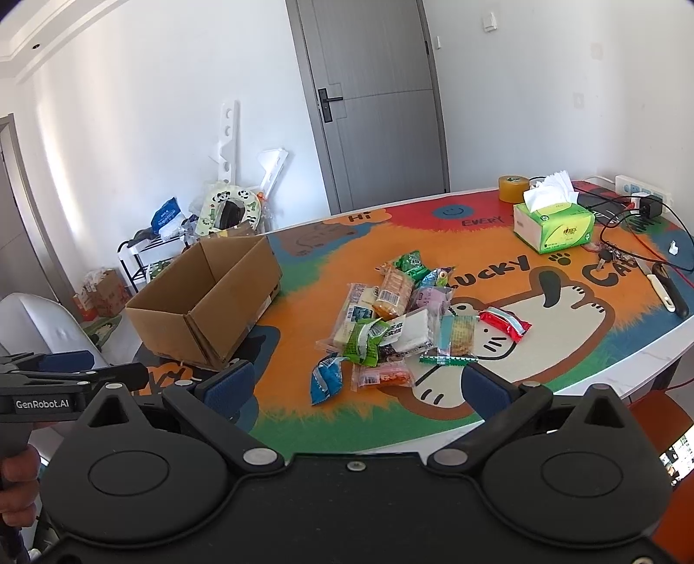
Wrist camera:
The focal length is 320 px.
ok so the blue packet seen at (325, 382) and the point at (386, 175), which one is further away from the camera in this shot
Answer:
the point at (386, 175)
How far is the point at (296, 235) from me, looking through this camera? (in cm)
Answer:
74.1 cm
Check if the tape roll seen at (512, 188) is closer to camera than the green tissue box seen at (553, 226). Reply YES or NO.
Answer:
NO
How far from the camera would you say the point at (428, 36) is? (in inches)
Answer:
63.9 in
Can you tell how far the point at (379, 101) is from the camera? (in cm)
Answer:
186.3 cm
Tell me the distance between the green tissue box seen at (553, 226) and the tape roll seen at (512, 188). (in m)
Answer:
0.262 m
